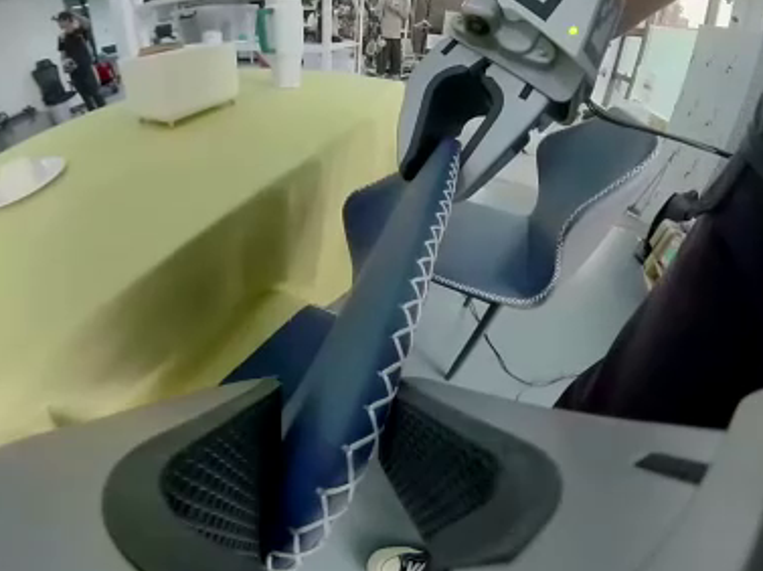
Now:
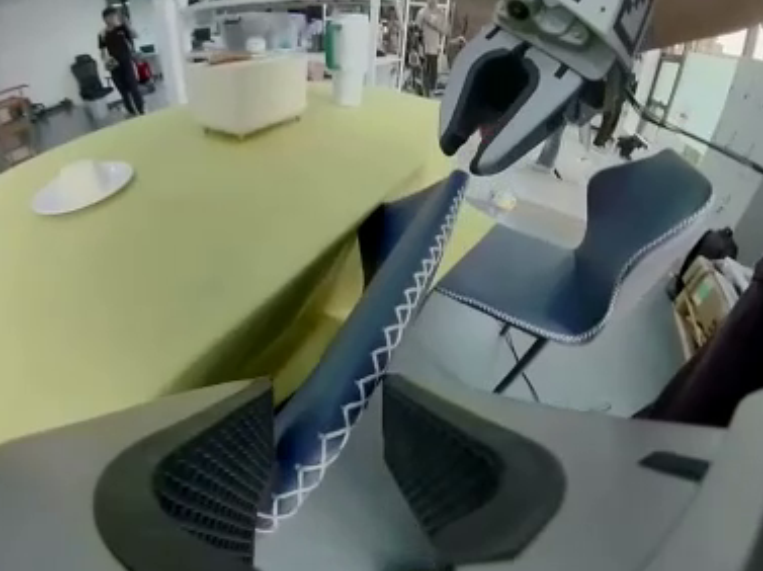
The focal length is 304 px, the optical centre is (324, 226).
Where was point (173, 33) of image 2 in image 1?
[130, 32]
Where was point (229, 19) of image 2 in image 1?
[185, 14]
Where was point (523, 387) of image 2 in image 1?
[486, 351]
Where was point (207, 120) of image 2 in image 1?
[141, 110]
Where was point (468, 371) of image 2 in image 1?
[433, 340]
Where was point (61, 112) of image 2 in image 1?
[25, 120]
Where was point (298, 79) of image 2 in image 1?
[229, 64]
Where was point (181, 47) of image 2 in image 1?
[138, 45]
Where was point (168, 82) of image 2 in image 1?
[129, 81]
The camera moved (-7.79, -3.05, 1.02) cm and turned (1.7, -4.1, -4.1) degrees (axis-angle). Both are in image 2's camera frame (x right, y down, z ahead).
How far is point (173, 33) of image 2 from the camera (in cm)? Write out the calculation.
Match in image 1: (130, 32)
Lens distortion: too large to triangulate
Estimated depth ≈ 248.6 cm
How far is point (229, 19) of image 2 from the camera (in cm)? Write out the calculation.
Match in image 1: (185, 14)
Lens distortion: too large to triangulate
Estimated depth ≈ 204.2 cm
